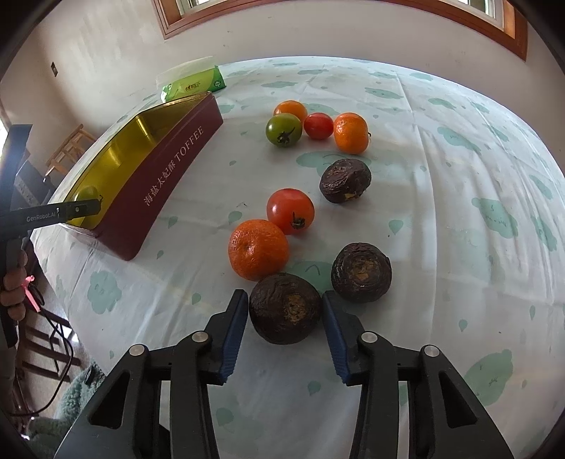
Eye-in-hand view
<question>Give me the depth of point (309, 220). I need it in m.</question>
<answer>Roughly 0.140 meters from the viewpoint.</answer>
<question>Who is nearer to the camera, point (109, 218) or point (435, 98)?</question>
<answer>Point (109, 218) sits closer.</answer>
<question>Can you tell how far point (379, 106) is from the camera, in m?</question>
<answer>Looks like 0.243 meters.</answer>
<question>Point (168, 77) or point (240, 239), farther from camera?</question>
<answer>point (168, 77)</answer>
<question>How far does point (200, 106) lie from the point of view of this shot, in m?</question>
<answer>Close to 0.215 meters.</answer>
